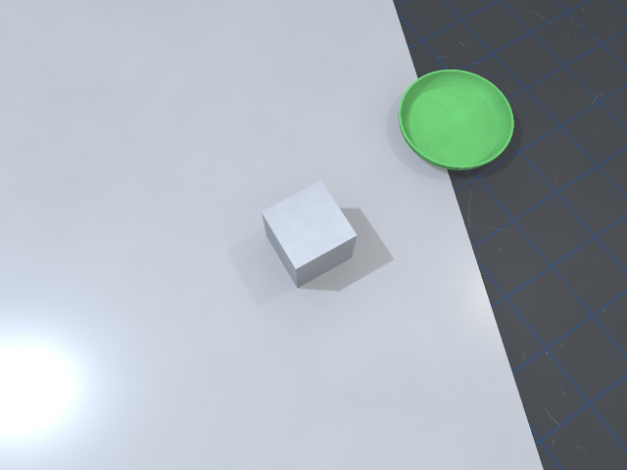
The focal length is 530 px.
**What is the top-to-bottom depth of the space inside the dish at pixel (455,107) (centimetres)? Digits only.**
0.9

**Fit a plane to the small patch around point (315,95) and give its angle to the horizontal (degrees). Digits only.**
0

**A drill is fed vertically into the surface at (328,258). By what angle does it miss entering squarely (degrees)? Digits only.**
90

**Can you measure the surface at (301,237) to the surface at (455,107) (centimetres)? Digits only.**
13.7

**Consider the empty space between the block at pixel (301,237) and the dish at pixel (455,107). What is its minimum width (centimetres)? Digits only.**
6.2

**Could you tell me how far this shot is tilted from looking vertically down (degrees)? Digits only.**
21

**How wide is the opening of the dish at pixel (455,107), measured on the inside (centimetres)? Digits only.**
6.4

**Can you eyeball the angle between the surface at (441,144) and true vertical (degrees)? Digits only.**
90

